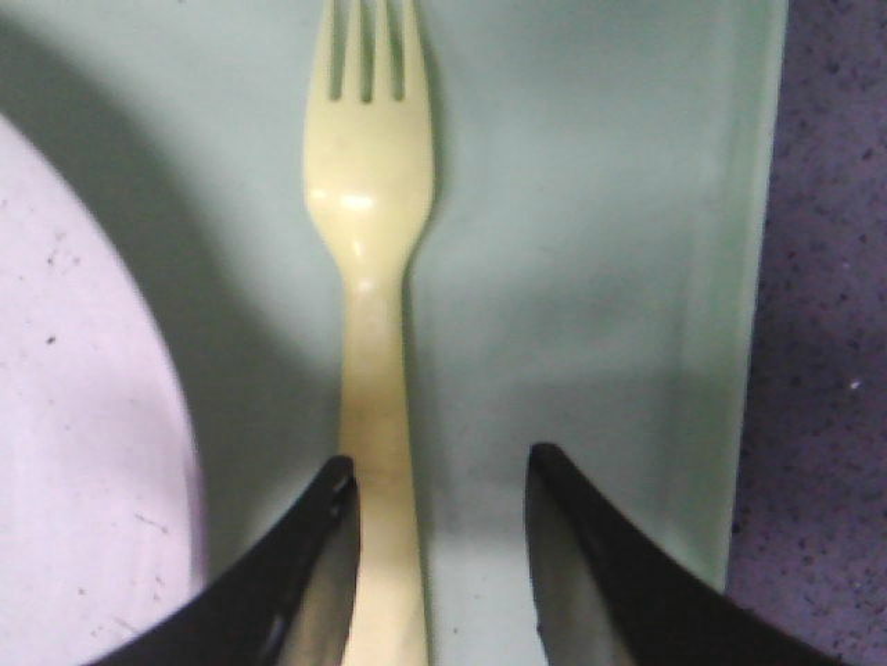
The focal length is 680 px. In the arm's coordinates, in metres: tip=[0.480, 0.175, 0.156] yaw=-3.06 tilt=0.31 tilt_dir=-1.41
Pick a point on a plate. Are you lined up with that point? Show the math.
Plate: at (580, 299)
Where the gripper would land: (459, 455)
Offset right in the image ≈ 0.027 m
Offset up in the image ≈ 0.033 m
Image right, in the arm's axes = (cos(yaw), sin(yaw)) = (cos(-3.06), sin(-3.06)) = (-0.997, -0.082)
Image up, in the arm's axes = (-sin(yaw), cos(yaw)) = (0.082, -0.997)
Move = offset right · image right + offset up · image up = 0.027 · (-0.997, -0.082) + 0.033 · (0.082, -0.997) = (-0.024, -0.035) m
Target = tip + move = (0.480, 0.175) + (-0.024, -0.035) = (0.456, 0.140) m
Distance to move = √((-0.024)² + (-0.035)²) = 0.042 m
Lined up (within 0.02 m)? 0.042 ≥ 0.02, so no
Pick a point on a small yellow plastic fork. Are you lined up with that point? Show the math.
Small yellow plastic fork: at (367, 144)
Where the gripper would land: (459, 455)
Offset right in the image ≈ -0.017 m
Offset up in the image ≈ 0.066 m
Image right, in the arm's axes = (cos(yaw), sin(yaw)) = (cos(-3.06), sin(-3.06)) = (-0.997, -0.082)
Image up, in the arm's axes = (-sin(yaw), cos(yaw)) = (0.082, -0.997)
Move = offset right · image right + offset up · image up = -0.017 · (-0.997, -0.082) + 0.066 · (0.082, -0.997) = (0.022, -0.064) m
Target = tip + move = (0.480, 0.175) + (0.022, -0.064) = (0.502, 0.111) m
Distance to move = √(0.022² + (-0.064)²) = 0.068 m
Lined up (within 0.02 m)? 0.068 ≥ 0.02, so no
